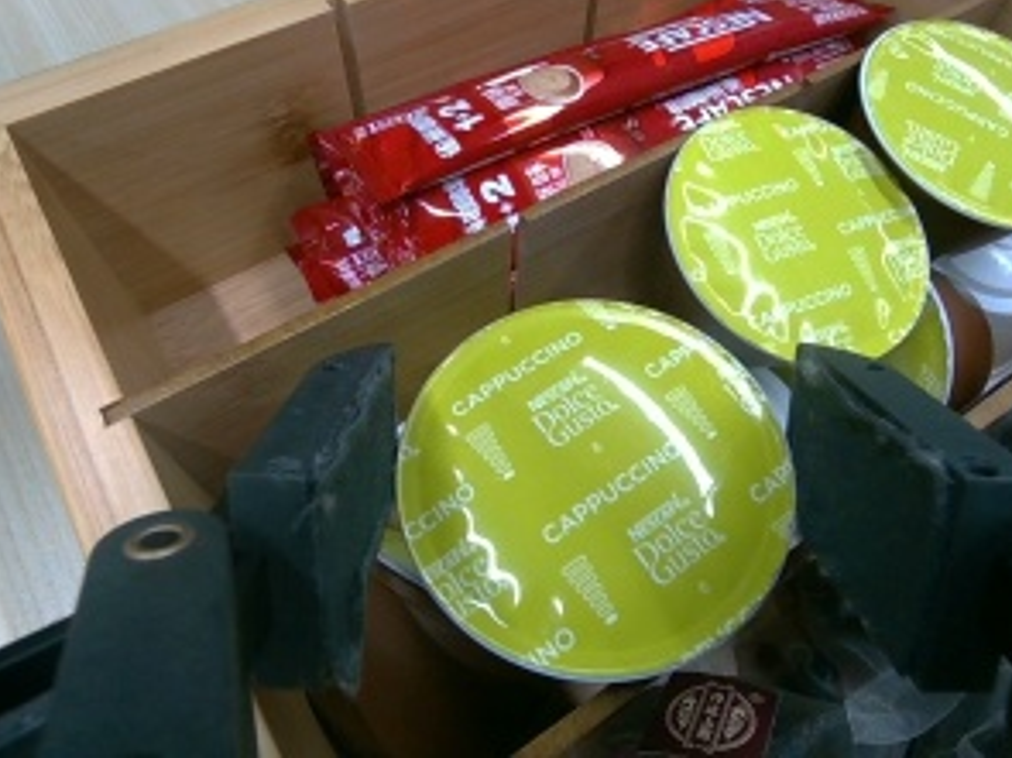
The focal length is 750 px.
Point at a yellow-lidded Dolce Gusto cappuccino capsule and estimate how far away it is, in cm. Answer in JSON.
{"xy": [595, 485], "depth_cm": 9.7}
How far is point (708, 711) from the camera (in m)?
0.126
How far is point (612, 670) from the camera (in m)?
0.074
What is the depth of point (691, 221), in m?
0.131
